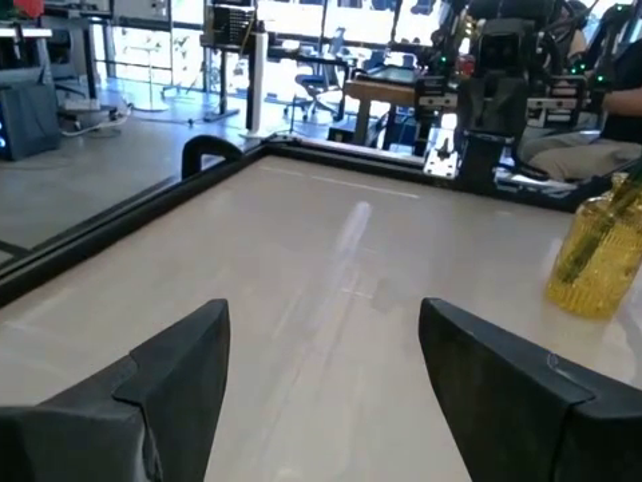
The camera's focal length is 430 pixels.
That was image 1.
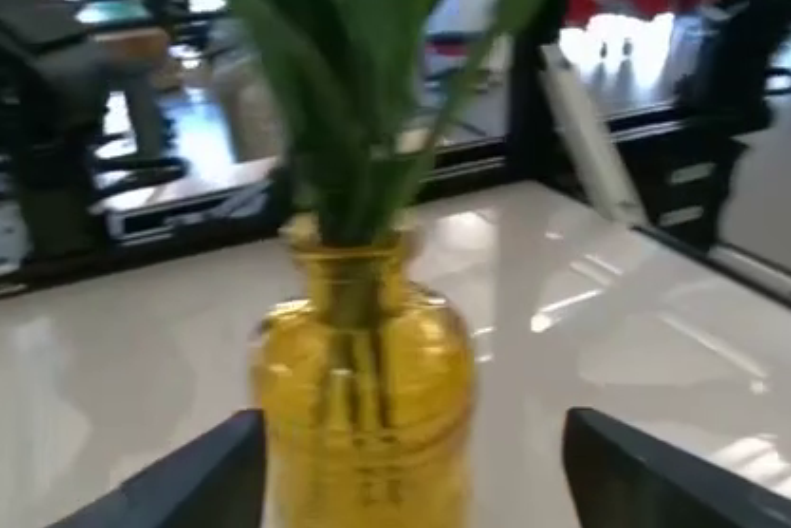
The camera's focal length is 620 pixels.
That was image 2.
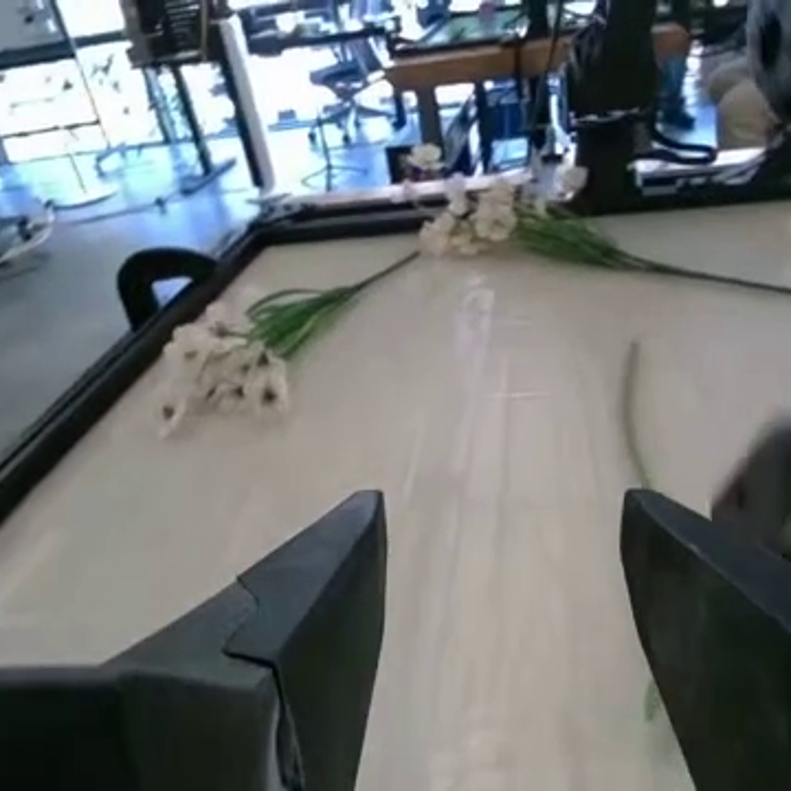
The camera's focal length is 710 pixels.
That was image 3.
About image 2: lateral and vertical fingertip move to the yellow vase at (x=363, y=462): left 0.9 centimetres, down 3.1 centimetres
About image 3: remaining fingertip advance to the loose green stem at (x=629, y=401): 30.7 centimetres
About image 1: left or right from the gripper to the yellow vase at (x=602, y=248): right
